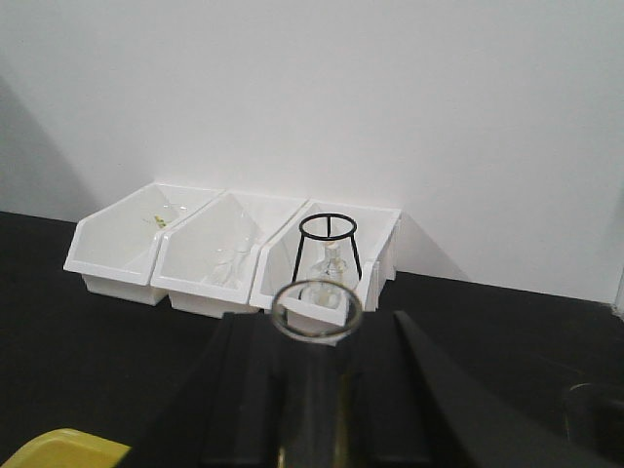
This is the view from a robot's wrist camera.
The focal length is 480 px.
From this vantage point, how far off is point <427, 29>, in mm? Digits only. 641
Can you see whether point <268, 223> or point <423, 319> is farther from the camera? point <268, 223>
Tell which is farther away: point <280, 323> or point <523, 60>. point <523, 60>
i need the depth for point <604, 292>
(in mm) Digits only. 697
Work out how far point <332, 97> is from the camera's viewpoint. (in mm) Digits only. 725
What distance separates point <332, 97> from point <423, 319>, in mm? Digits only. 352
